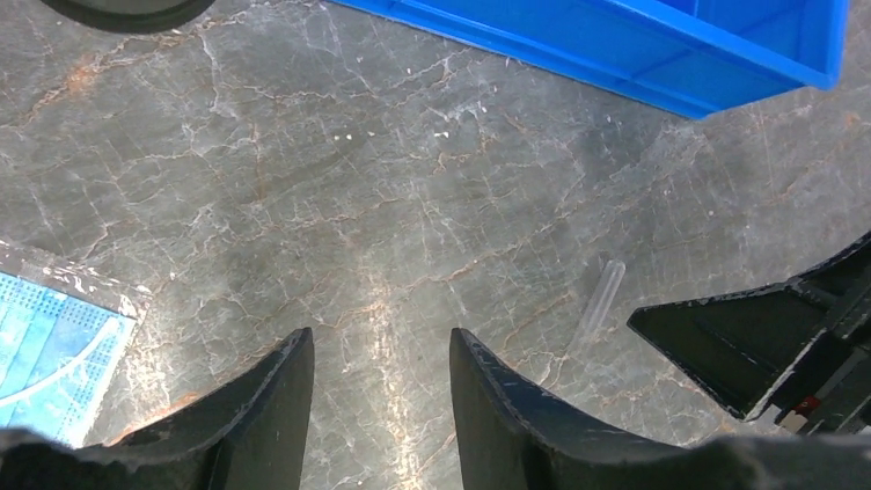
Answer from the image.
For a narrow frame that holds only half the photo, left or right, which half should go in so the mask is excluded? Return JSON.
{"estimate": "right"}

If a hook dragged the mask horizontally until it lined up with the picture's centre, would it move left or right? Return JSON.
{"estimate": "right"}

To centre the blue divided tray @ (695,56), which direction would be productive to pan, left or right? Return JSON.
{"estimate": "right"}

